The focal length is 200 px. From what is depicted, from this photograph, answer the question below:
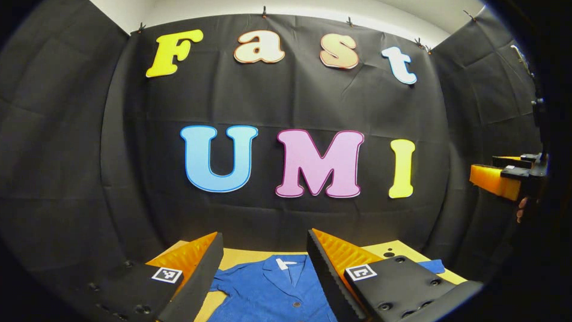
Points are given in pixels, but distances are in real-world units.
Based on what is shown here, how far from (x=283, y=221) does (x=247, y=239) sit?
7.86 inches

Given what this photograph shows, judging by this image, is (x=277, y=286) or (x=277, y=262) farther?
(x=277, y=262)

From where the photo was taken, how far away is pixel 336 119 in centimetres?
78.1

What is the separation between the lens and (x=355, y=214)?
0.815m

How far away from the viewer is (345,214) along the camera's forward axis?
2.673 ft

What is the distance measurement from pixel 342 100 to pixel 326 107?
0.092 metres

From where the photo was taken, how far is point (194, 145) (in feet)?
2.500

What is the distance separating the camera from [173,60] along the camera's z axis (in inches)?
28.68

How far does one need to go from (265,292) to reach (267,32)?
49.75 inches

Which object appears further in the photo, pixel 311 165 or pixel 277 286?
pixel 311 165

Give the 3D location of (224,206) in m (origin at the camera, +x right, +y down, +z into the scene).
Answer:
(-0.265, 0.232, 0.790)

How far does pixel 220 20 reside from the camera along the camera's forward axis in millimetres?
752

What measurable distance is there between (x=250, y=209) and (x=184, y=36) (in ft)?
3.584

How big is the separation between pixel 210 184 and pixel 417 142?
101.0 centimetres

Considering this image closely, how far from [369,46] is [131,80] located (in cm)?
132.6

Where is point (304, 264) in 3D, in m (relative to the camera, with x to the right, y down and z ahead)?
(0.091, 0.483, 0.684)

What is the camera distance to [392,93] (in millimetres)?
793

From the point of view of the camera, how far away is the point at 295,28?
78.5cm

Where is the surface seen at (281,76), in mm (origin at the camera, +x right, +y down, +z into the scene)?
(-11, -422, 775)

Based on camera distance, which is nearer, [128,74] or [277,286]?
[277,286]

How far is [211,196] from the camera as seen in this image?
2.570ft
